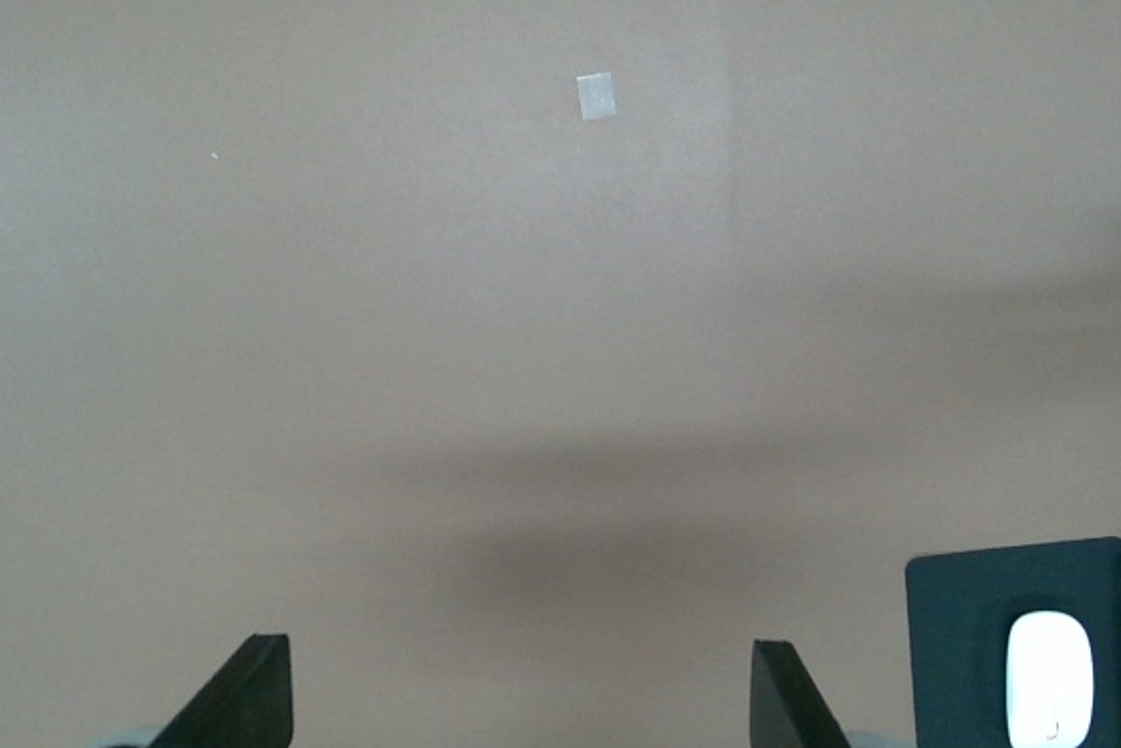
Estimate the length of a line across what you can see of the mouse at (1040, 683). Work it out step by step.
Real size ≈ 6.2 cm
Opposite edges: (1007, 683), (1093, 683)
Size in the image = 1093 − 1007 = 86 px
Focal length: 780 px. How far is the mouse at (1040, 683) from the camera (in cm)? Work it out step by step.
Depth = focal length × real size ÷ size in the image = 780 × 6.2 ÷ 86 = 56.2 cm
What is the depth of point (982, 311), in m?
0.55
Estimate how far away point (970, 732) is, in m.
0.59
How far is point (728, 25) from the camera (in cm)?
53.5
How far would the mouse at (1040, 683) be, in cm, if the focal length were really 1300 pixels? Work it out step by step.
Depth = focal length × real size ÷ size in the image = 1300 × 6.2 ÷ 86 = 93.7 cm
